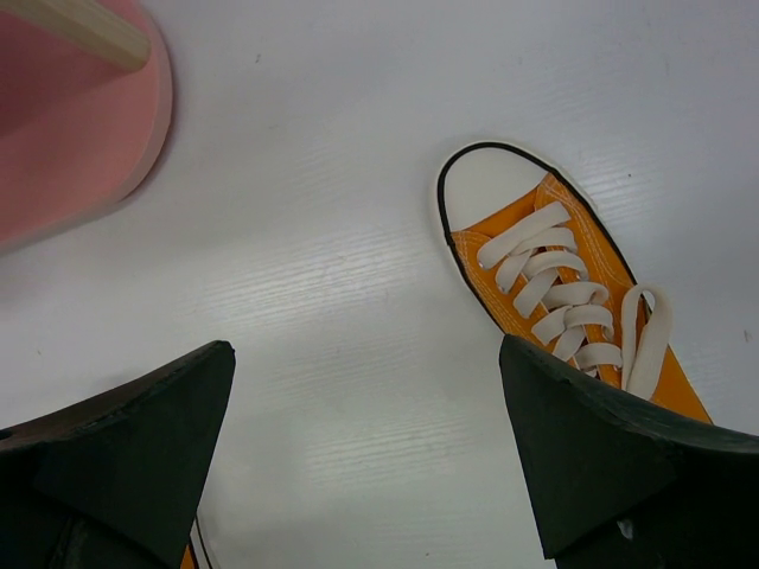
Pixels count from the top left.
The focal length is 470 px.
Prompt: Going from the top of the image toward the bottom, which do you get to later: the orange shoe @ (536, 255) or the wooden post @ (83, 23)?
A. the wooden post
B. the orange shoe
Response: B.

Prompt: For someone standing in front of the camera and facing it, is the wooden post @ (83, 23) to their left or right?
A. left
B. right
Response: B.

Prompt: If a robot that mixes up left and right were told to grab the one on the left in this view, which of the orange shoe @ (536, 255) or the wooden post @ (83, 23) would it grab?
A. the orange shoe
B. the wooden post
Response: A.

